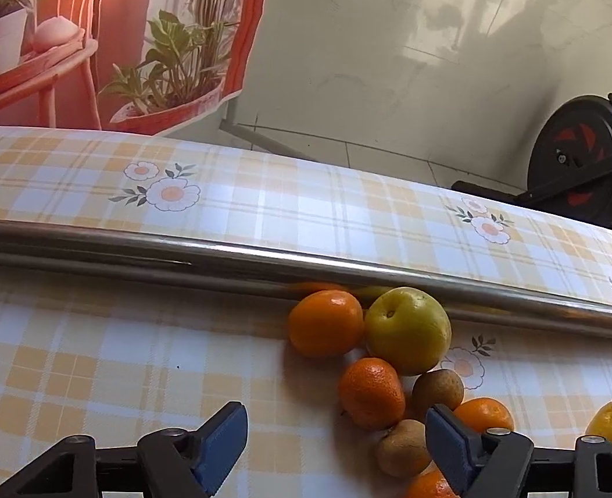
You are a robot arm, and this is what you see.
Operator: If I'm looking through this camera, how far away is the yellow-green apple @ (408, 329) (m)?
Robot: 0.208 m from the camera.
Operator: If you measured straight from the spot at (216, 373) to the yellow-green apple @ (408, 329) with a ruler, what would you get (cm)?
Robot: Roughly 9.9 cm.
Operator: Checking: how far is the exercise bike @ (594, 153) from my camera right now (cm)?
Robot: Around 98.7 cm.
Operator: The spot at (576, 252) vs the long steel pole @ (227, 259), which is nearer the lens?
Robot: The long steel pole @ (227, 259) sits closer.
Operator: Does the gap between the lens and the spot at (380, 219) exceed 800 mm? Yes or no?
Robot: no
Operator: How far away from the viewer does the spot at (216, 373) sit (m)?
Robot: I'd say 0.209 m.
